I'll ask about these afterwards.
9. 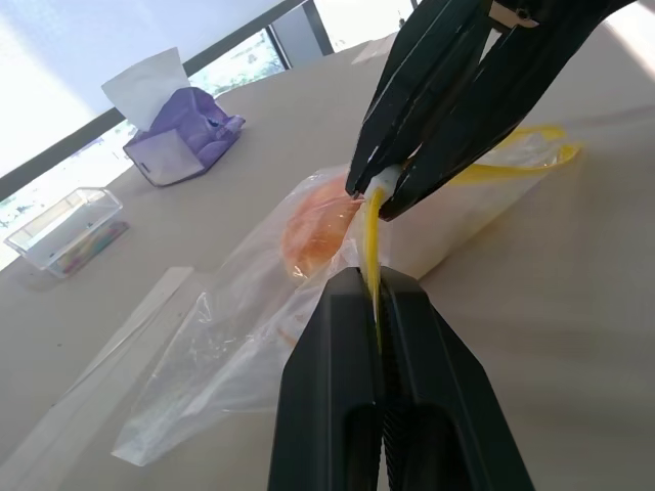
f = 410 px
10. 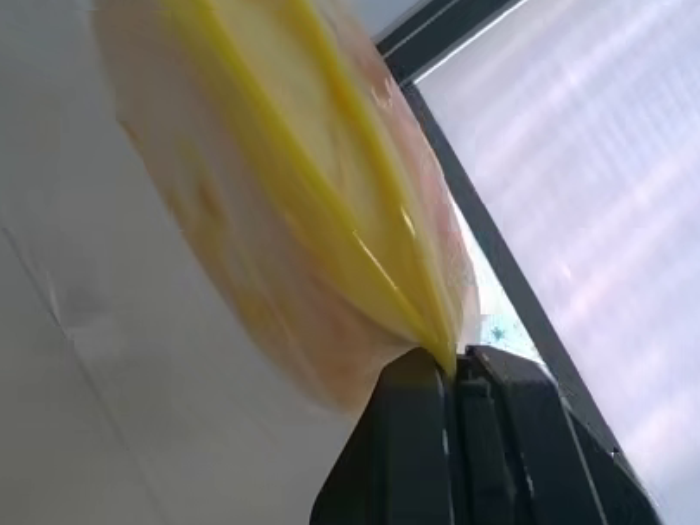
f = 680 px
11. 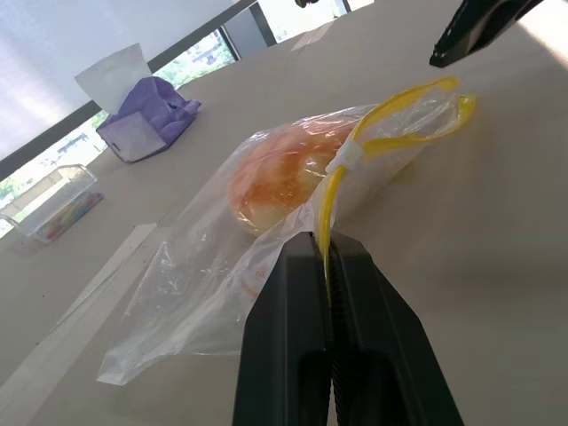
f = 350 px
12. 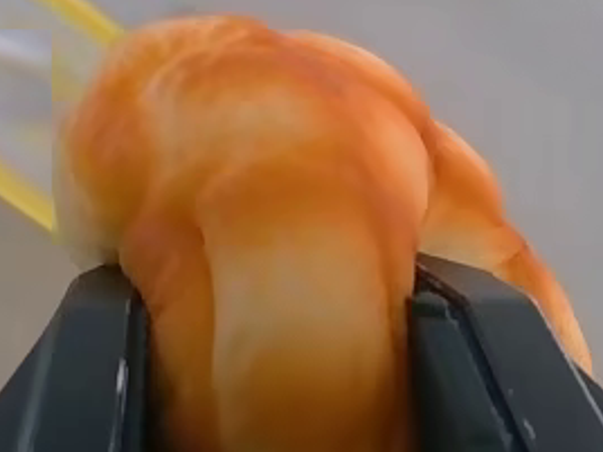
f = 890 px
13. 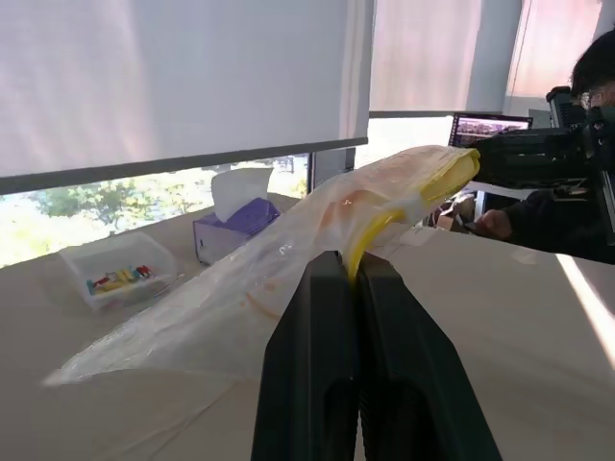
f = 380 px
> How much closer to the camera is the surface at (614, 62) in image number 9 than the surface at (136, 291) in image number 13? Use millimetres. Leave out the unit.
170
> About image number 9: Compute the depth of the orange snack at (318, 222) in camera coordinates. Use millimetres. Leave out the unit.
199
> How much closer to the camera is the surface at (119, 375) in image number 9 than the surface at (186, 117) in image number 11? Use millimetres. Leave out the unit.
256
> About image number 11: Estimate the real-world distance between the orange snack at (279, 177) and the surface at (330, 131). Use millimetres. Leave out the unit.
42
